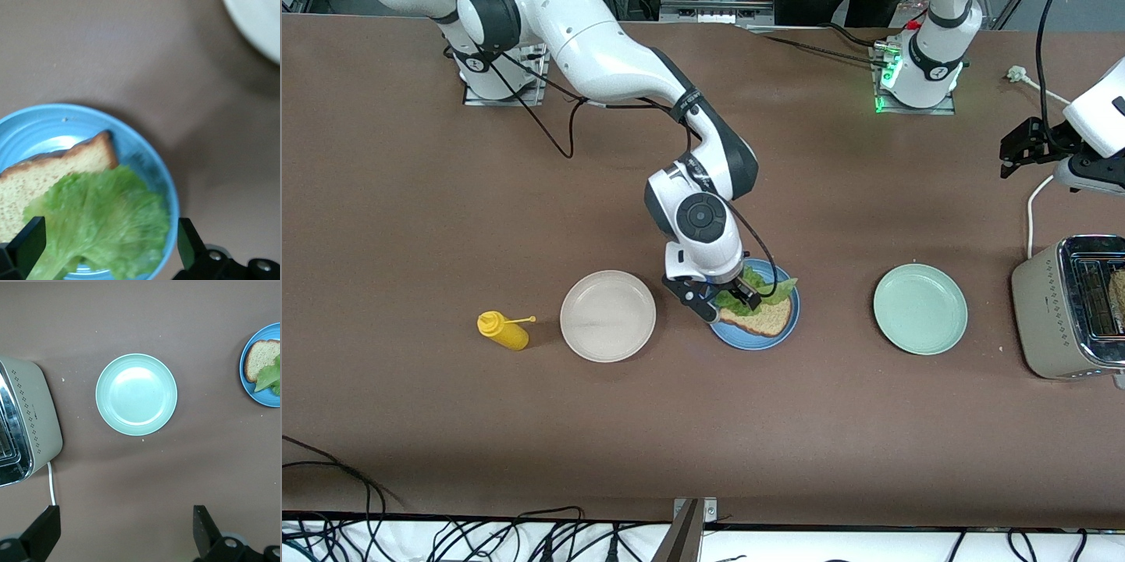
> How far is the lettuce leaf at (99, 227) from me, looking through this camera?
About 0.176 meters
> Say whether the arm needs to shift left or right to align with the lettuce leaf at (99, 227).
Left
> Up-down offset from the TCP line to the lettuce leaf at (99, 227), per the wrist camera?
Down 0.009 meters
